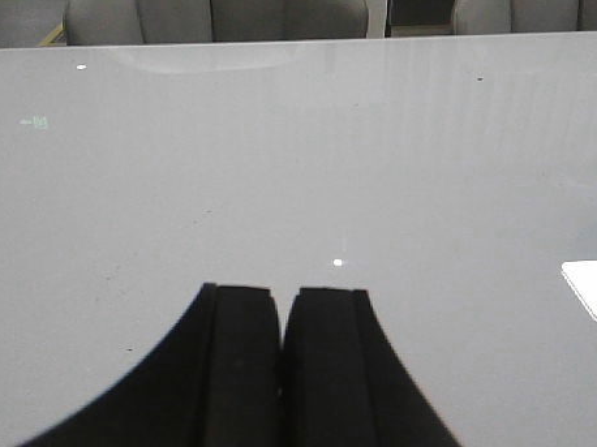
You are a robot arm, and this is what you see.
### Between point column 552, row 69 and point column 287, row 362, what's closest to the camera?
Point column 287, row 362, I think.

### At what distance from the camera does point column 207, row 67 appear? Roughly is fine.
Depth: 78 centimetres.

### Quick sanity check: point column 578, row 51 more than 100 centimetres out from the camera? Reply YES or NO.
NO

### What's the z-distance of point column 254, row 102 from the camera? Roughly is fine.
67 centimetres or so.

